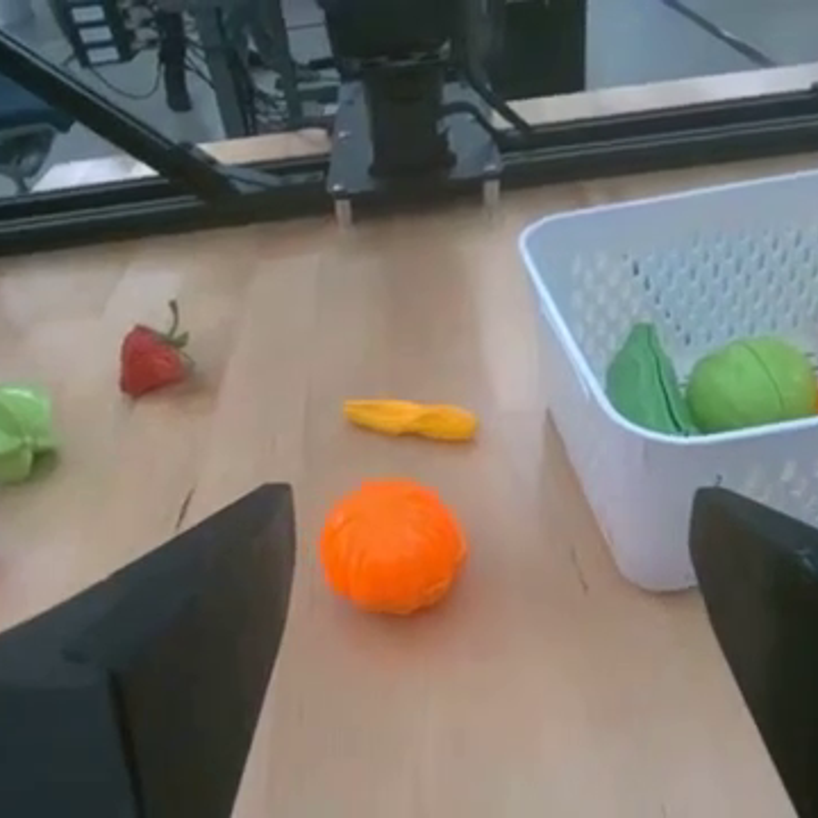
[request] To touch the orange toy fruit @ column 391, row 548 and then the strawberry @ column 153, row 360, should the gripper travel to the right or left?
a: right
b: left
[reply] b
[request] Suppose a cable pulls the strawberry @ column 153, row 360 and the orange toy fruit @ column 391, row 548 toward the lens at the same speed. Does the orange toy fruit @ column 391, row 548 arrive first?
a: yes
b: no
[reply] a
[request] Is it correct to say that the strawberry @ column 153, row 360 sits nearer to the camera than the orange toy fruit @ column 391, row 548?
a: no
b: yes
[reply] a
[request] After spinning the image a half circle, would the strawberry @ column 153, row 360 lie left or right of centre?
a: left
b: right
[reply] b
[request] If the camera were level and pointing due north, would the white basket @ column 723, row 262 be toward the east or west?
a: west
b: east
[reply] b
